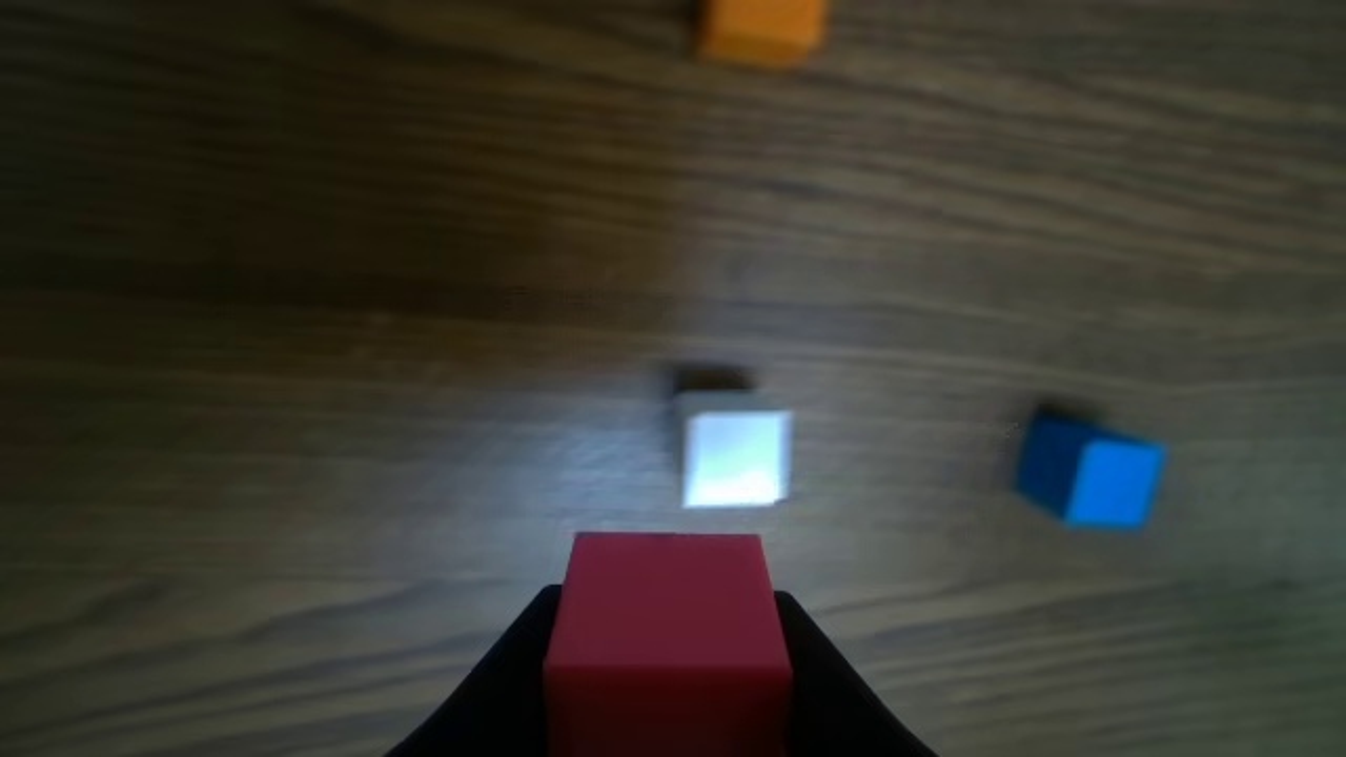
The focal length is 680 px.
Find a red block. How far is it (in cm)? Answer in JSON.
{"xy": [665, 671], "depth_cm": 7.1}
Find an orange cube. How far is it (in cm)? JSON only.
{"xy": [760, 32], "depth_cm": 16.2}
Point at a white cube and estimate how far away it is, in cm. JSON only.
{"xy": [737, 430], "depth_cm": 18.1}
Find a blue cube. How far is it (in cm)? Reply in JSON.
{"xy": [1090, 469], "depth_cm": 19.9}
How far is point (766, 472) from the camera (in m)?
0.185
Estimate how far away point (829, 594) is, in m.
0.226
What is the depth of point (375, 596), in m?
0.205
